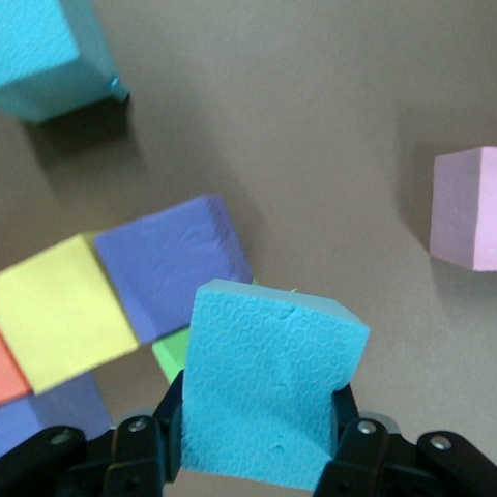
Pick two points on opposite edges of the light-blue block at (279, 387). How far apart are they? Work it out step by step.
True size ≈ 4.9 cm
Edge pixels: (186, 371), (331, 396)
Apparent size = √((331 − 186)² + (396 − 371)²) = 147 px
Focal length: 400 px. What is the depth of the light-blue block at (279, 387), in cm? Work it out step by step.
Distance from the camera = focal length × true size / apparent size = 400 × 4.9 / 147 = 13.3 cm
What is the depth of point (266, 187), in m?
0.254
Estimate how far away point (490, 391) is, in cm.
28.0
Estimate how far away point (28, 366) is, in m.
0.202
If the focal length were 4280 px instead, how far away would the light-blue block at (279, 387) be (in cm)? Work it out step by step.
Distance from the camera = focal length × true size / apparent size = 4280 × 4.9 / 147 = 142.7 cm
